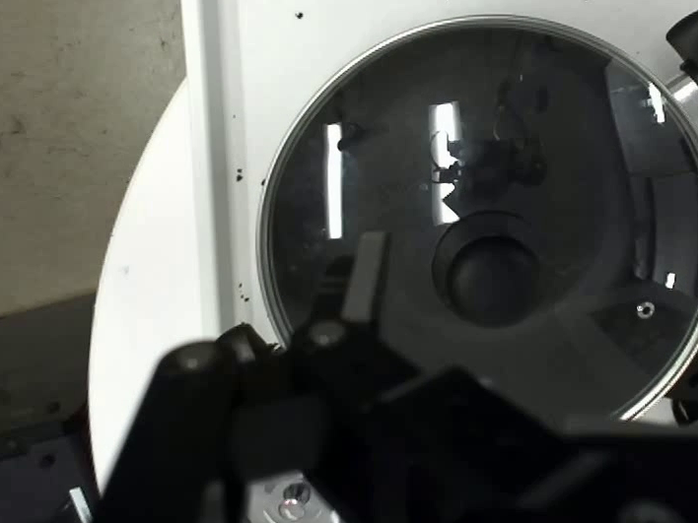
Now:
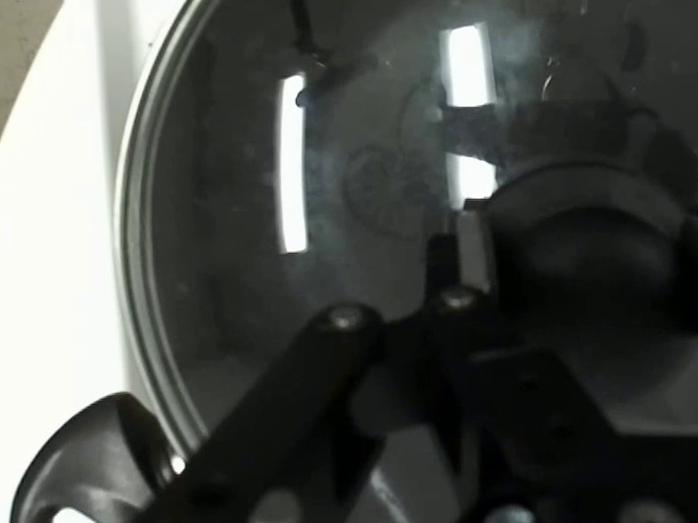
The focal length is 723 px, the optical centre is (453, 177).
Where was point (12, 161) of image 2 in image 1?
[142, 181]
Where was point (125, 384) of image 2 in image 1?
[214, 325]
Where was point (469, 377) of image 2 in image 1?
on the gripper
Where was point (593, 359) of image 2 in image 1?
[489, 305]
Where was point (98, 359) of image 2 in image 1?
[195, 309]
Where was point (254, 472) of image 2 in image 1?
on the gripper
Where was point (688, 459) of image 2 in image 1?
on the gripper
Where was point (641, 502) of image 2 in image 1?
on the gripper
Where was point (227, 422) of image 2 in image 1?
on the gripper
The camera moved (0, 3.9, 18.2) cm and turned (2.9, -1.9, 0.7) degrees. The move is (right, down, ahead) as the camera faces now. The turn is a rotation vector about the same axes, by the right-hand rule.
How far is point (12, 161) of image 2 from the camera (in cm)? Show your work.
Match in image 1: (142, 181)
Lens distortion: small
With the camera's turn undone = (142, 181) rotated by (-2.9, 1.9, -0.7) degrees = (170, 221)
Disparity in x = 170 - 12 = 158 px
Pixels from centre = 170 - 453 = -283 px
Depth = (focal length * move right - pixels from centre * move ahead) / disparity = (723 * 0 - (-283) * 18.2) / 158 = (0 - (-5150.6)) / 158 = 5150.6 / 158 = 32.6 cm
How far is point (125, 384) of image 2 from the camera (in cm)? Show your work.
Match in image 1: (214, 325)
Lens distortion: small
With the camera's turn undone = (214, 325) rotated by (-2.9, 1.9, -0.7) degrees = (240, 365)
Disparity in x = 240 - 125 = 115 px
Pixels from centre = 240 - 453 = -213 px
Depth = (focal length * move right - pixels from centre * move ahead) / disparity = (723 * 0 - (-213) * 18.2) / 115 = (0 - (-3876.6)) / 115 = 3876.6 / 115 = 33.7 cm
